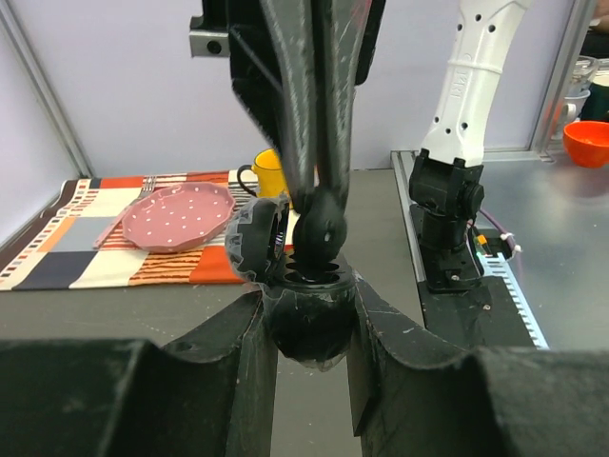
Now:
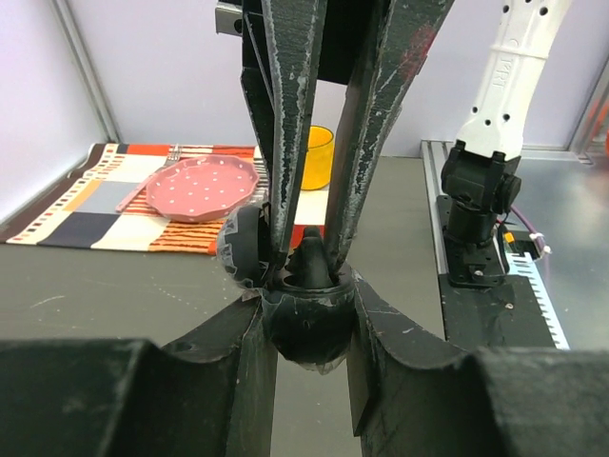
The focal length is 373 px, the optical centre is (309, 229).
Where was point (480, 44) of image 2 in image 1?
[436, 56]
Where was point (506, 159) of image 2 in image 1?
[466, 165]
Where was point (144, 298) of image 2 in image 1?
[127, 334]
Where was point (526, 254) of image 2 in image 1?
[499, 255]
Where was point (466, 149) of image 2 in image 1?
[430, 156]
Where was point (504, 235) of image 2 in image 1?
[477, 238]
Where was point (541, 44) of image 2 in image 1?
[492, 57]
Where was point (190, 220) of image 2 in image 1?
[169, 250]
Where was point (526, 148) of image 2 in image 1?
[490, 150]
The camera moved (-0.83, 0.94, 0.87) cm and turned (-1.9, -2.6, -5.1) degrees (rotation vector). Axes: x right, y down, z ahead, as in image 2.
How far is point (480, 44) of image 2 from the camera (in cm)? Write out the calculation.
In image 1: (436, 56)
Lens distortion: small
Without the rotation = (436, 56) rotated by (1.9, 2.6, 5.1) degrees = (473, 51)
Disparity in x = 473 − 480 = -7 px, too small to triangulate
Depth ≈ 67.3 cm
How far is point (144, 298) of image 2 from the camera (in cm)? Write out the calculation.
In image 1: (127, 334)
Lens distortion: small
Without the rotation = (127, 334) rotated by (1.9, 2.6, 5.1) degrees = (141, 303)
Disparity in y = 303 − 298 = 5 px, too small to triangulate
Depth ≈ 48.2 cm
